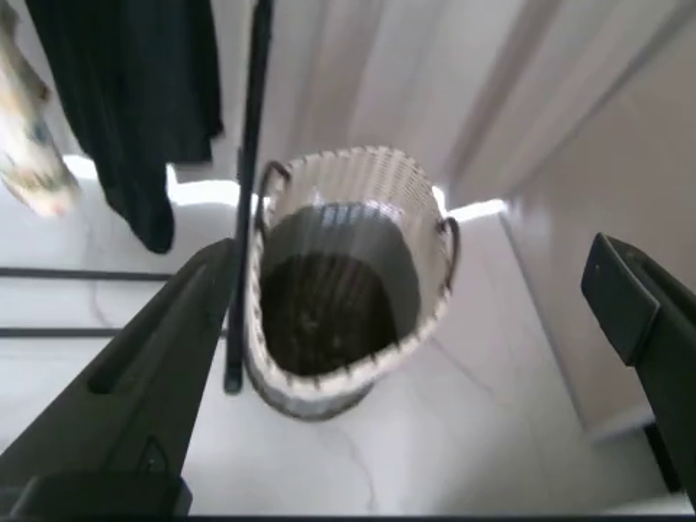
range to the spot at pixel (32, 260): 42.5 in
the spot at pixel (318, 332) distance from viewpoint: 45.3 in
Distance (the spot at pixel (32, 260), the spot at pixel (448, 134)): 43.2 in
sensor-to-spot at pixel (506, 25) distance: 41.9 in
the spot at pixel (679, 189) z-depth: 41.2 in
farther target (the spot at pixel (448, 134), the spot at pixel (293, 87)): the spot at pixel (448, 134)
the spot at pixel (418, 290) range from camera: 35.7 in
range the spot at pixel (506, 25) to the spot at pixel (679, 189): 22.2 in
